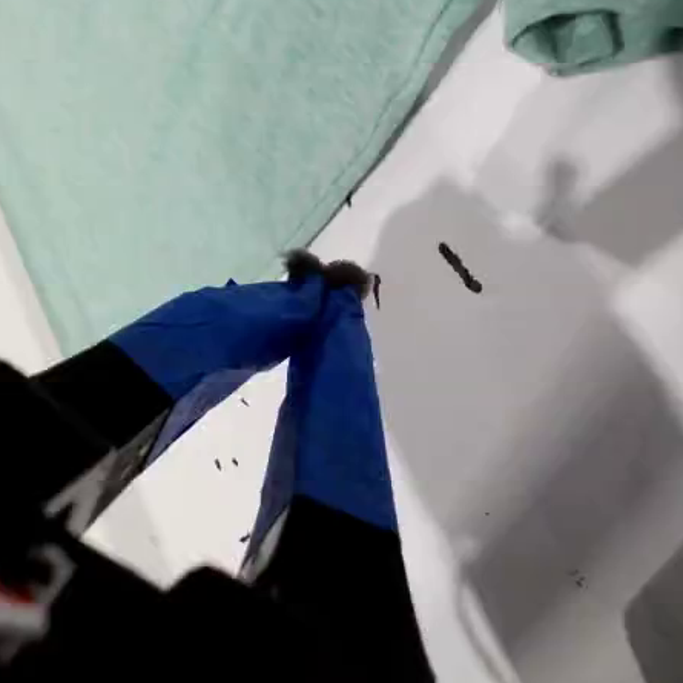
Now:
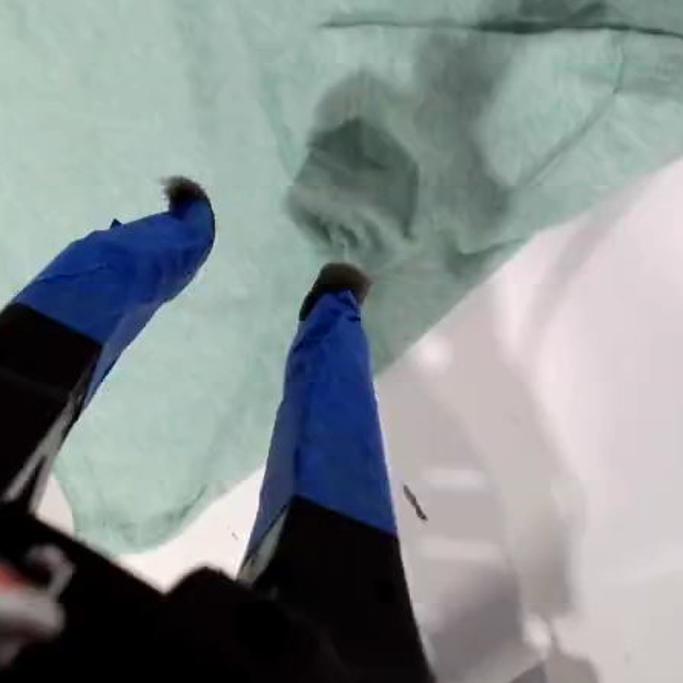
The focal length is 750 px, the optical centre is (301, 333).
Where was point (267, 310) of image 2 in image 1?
[232, 43]
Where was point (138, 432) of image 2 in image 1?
[135, 296]
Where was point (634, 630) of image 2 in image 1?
out of view
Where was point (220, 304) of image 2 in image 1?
[185, 65]
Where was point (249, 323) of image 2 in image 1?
[216, 75]
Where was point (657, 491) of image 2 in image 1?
out of view
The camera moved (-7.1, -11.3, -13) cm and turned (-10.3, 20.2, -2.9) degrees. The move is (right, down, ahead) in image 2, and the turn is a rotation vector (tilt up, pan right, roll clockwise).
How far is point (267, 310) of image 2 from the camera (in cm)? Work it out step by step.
Match in image 1: (232, 43)
Lens distortion: small
Without the rotation = (232, 43) rotated by (10.3, -20.2, 2.9) degrees = (-56, -180)
Shift in y = -180 - 310 = -490 px
Pixels from centre = -180 - 333 = -513 px
Depth = (focal length * move down - pixels from centre * move ahead) / shift = (750 * (-11.3) - (-513) * (-13)) / (-490) = (-8475 - 6669) / (-490) = -15144 / (-490) = 30.9 cm
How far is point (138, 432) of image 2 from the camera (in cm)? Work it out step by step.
Match in image 1: (135, 296)
Lens distortion: small
Without the rotation = (135, 296) rotated by (10.3, -20.2, 2.9) degrees = (-185, 121)
Shift in x = -185 - 138 = -323 px
Pixels from centre = -185 - 301 = -486 px
Depth = (focal length * move right - pixels from centre * move ahead) / shift = (750 * (-7.1) - (-486) * (-13)) / (-323) = (-5325 - 6318) / (-323) = -11643 / (-323) = 36.0 cm
